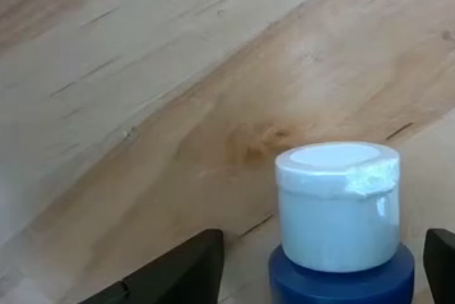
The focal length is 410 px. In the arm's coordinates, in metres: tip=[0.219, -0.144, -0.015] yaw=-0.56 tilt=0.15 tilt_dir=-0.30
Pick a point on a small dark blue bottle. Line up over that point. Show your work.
Small dark blue bottle: pixel (338, 273)
Spot straight below the gripper: (325, 245)
Gap right in the picture ≈ -0.003 m
Gap up in the picture ≈ 0.004 m
Picture right, in the arm's axes = (cos(yaw), sin(yaw)) = (cos(-0.56), sin(-0.56)) = (0.847, -0.531)
Picture up, in the arm's axes = (-sin(yaw), cos(yaw)) = (0.531, 0.847)
Move = gap right × picture right + gap up × picture up = -0.003 × (0.847, -0.531) + 0.004 × (0.531, 0.847) = (0.000, 0.005) m
Target = tip + move = (0.219, -0.144) + (0.000, 0.005) = (0.219, -0.139) m
Length of the move = √(0.000² + 0.005²) = 0.005 m
Lined up already (within 0.02 m)? 0.005 < 0.02, so yes
